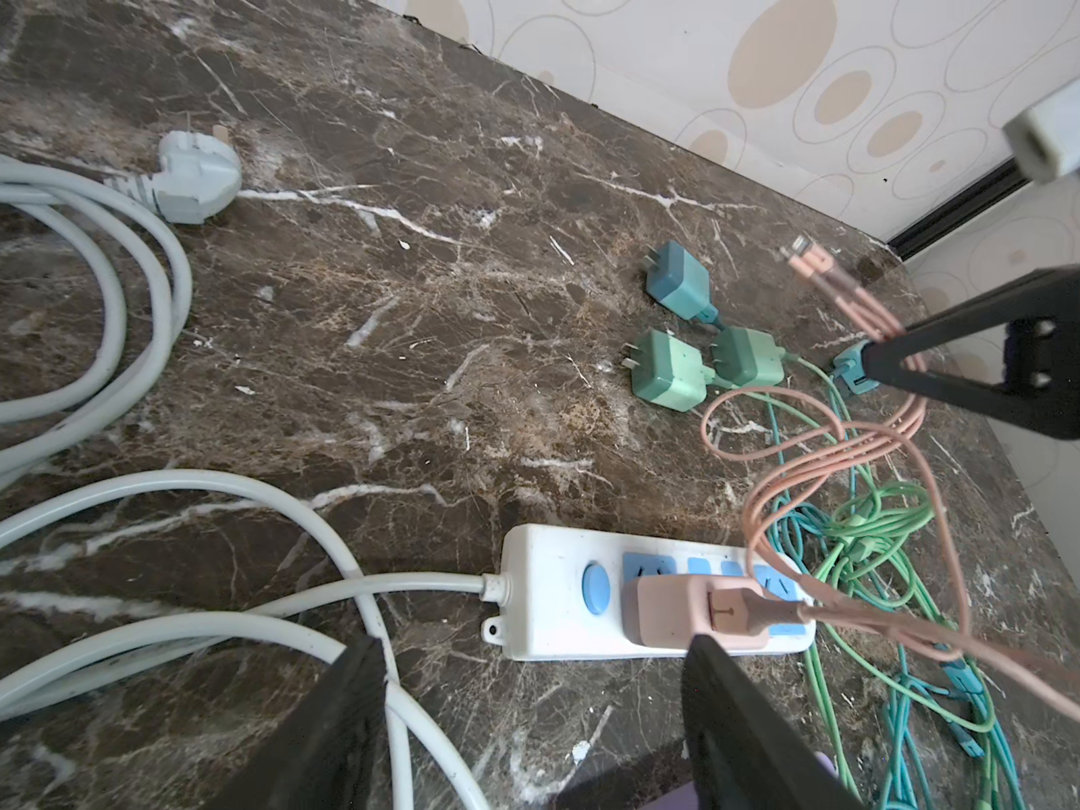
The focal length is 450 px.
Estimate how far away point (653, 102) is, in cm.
49.6
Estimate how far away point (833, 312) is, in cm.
50.5
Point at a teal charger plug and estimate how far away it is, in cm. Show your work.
Pixel: (678, 284)
Opposite edges: (652, 258), (719, 321)
Apparent size = sqrt((719 - 652)**2 + (321 - 258)**2) = 92 px
Physical size ~ 7.6 cm
Depth = focal length * physical size / apparent size = 450 * 7.6 / 92 = 37.2 cm
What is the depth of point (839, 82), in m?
0.506
